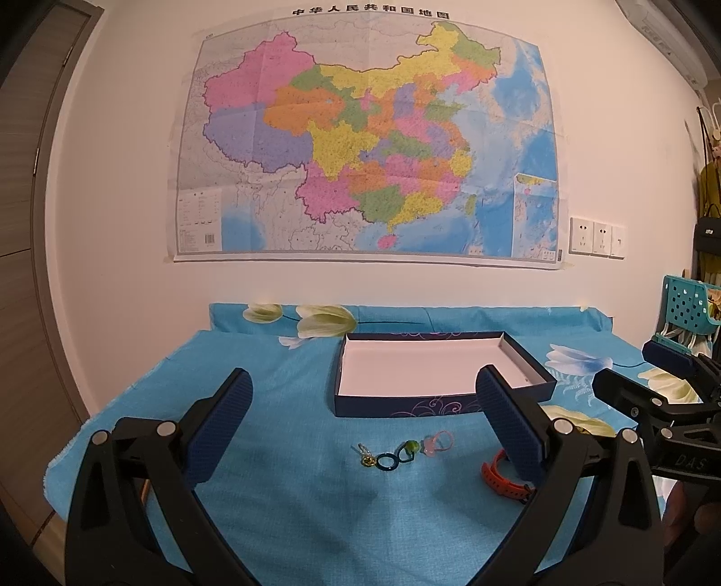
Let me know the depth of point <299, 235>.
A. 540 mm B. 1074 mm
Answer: A
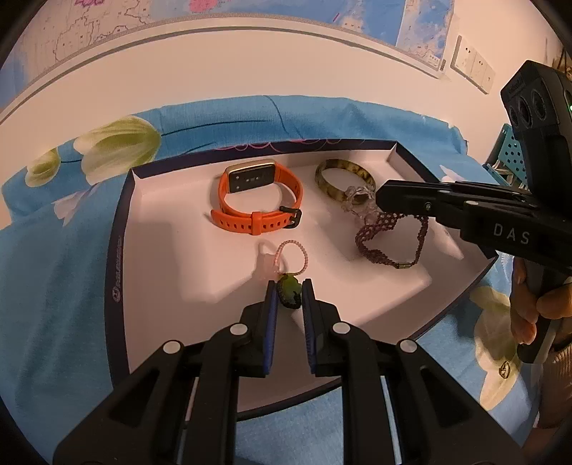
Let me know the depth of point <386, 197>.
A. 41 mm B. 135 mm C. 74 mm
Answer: B
